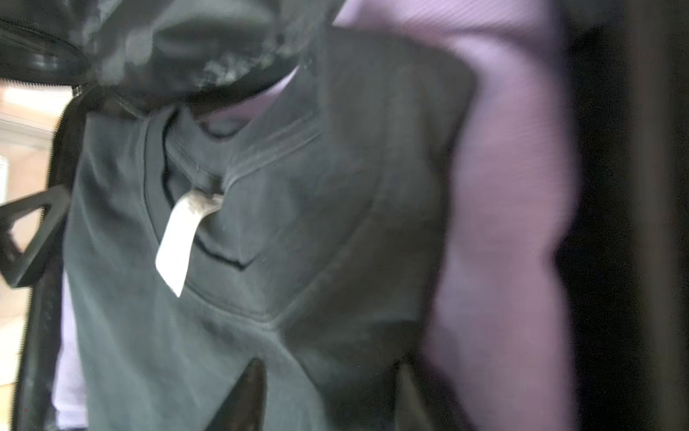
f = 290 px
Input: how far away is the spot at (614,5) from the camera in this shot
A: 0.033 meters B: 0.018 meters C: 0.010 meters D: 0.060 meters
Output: D
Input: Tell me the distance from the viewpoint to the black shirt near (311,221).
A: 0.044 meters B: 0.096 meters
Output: B
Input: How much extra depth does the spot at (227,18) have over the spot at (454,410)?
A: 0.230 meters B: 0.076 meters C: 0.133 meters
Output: B
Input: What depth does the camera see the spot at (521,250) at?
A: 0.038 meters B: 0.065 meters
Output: B
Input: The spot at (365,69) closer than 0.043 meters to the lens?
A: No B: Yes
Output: A
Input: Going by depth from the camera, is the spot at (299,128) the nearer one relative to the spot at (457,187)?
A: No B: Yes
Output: A
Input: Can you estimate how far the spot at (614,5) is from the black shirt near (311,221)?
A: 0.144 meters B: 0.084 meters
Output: B
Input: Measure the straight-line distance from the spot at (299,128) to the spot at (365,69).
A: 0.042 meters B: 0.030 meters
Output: B
